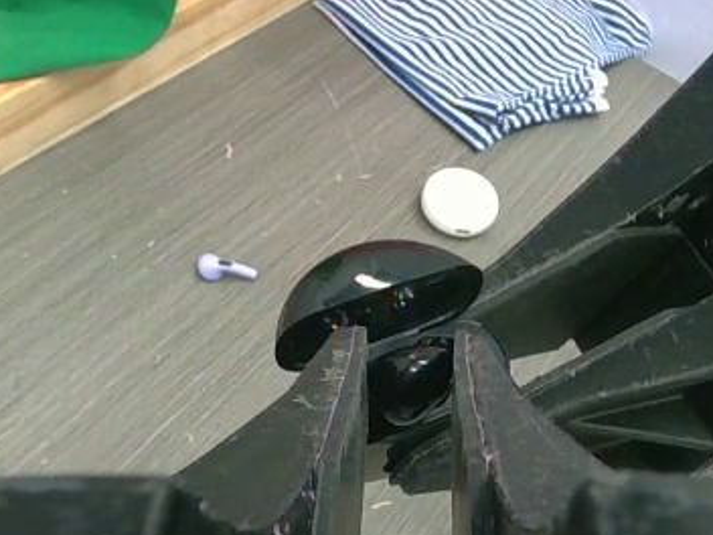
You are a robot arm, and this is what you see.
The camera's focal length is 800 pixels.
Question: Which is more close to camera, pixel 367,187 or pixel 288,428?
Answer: Pretty sure it's pixel 288,428.

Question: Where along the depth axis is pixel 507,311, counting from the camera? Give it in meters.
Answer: Approximately 0.184 metres.

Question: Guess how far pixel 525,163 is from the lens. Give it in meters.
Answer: The camera is 0.550 metres from pixel 525,163.

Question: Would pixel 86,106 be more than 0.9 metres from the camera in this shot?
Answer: No.

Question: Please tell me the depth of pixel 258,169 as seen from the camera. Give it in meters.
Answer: I'd estimate 0.510 metres.

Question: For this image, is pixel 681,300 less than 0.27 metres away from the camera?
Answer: Yes.

